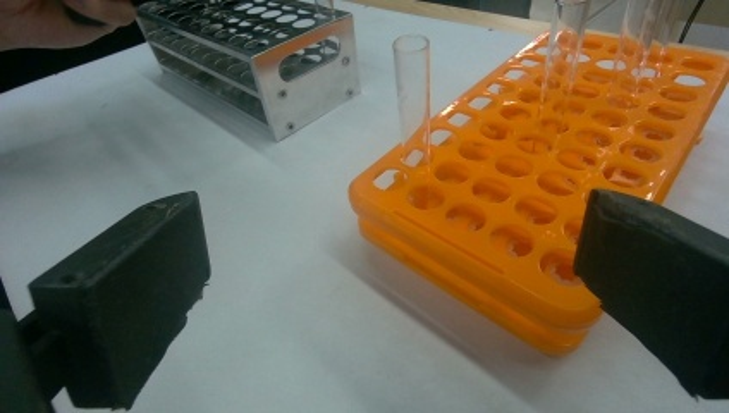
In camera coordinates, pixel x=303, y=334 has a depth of 19.0 cm.
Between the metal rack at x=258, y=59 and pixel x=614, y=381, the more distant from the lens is the metal rack at x=258, y=59.
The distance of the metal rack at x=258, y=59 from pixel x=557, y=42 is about 19.4 cm.
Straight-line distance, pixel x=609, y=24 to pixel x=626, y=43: 234.8 cm.
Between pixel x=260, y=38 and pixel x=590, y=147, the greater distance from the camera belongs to pixel x=260, y=38.
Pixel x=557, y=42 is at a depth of 17.8 cm.
